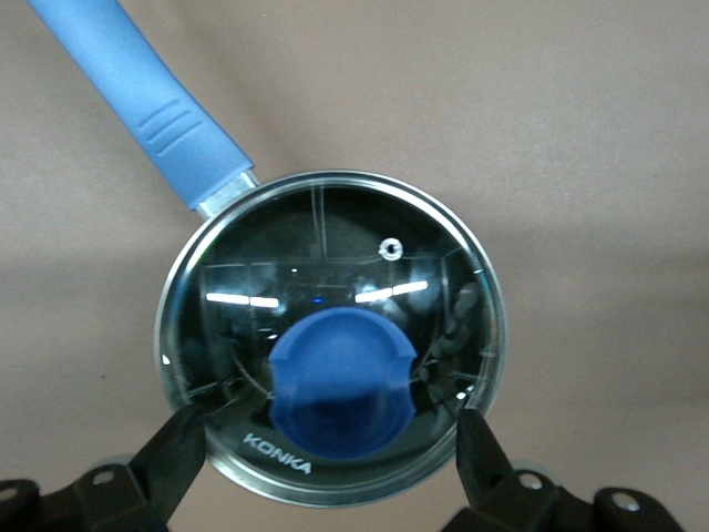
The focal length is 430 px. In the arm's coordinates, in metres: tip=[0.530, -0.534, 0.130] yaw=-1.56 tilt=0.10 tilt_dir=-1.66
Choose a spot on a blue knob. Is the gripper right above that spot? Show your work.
Blue knob: at (343, 382)
Spot straight below the gripper: (330, 429)
Error right in the picture ≈ 0.006 m
Error up in the picture ≈ 0.017 m
Picture right, in the arm's axes = (cos(yaw), sin(yaw)) = (cos(-1.56), sin(-1.56)) = (0.011, -1.000)
Picture up, in the arm's axes = (-sin(yaw), cos(yaw)) = (1.000, 0.011)
Move = error right * picture right + error up * picture up = 0.006 * (0.011, -1.000) + 0.017 * (1.000, 0.011) = (0.017, -0.006) m
Goal = tip + move = (0.530, -0.534) + (0.017, -0.006) = (0.547, -0.540) m
Length of the move = sqrt(0.017^2 + (-0.006)^2) = 0.018 m
Lined up (within 0.02 m)? 0.018 < 0.02, so yes
